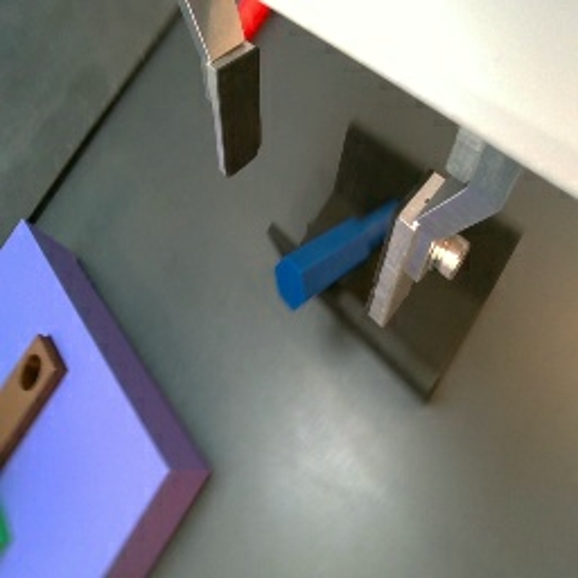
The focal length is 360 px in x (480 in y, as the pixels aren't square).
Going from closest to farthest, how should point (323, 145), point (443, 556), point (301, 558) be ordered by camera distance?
point (443, 556) → point (301, 558) → point (323, 145)

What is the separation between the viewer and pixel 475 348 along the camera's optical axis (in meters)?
0.218

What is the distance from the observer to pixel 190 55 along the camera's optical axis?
379mm

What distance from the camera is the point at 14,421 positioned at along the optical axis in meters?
0.234

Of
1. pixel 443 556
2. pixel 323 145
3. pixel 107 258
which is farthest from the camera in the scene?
pixel 107 258

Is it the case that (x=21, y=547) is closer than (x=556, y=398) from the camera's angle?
No

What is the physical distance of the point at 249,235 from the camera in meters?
0.293

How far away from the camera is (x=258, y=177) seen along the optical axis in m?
0.306

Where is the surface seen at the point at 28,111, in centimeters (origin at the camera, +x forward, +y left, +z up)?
(36.6, 26.5, 14.1)

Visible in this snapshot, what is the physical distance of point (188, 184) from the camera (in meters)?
0.330

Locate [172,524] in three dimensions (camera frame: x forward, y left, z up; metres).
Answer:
(0.237, 0.074, -0.119)

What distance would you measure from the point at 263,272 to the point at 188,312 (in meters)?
0.068

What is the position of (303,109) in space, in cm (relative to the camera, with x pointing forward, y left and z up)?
(31.0, -1.9, 12.0)

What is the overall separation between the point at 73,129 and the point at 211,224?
0.661 feet

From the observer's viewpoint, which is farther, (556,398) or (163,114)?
(163,114)

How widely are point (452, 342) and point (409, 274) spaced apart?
12.3 cm

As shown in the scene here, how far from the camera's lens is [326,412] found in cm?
23.6

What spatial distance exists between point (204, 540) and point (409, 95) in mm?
293

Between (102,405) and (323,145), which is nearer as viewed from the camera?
(102,405)

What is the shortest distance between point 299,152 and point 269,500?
20.5cm

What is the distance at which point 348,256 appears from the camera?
0.644ft

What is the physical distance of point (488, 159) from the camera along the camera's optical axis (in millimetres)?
84

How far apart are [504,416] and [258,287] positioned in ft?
0.573
